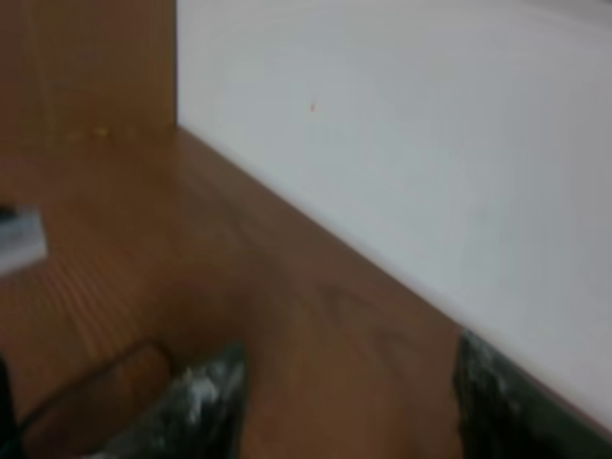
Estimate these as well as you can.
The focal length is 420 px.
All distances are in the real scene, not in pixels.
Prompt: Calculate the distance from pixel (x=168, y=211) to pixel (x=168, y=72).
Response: 366 millimeters

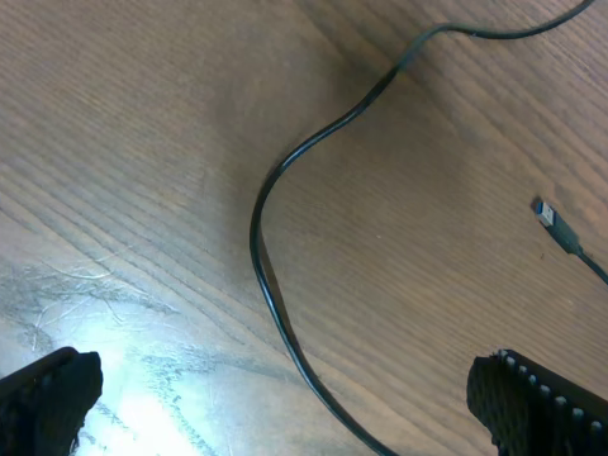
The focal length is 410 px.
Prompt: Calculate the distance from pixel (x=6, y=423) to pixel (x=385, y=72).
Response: 255 millimeters

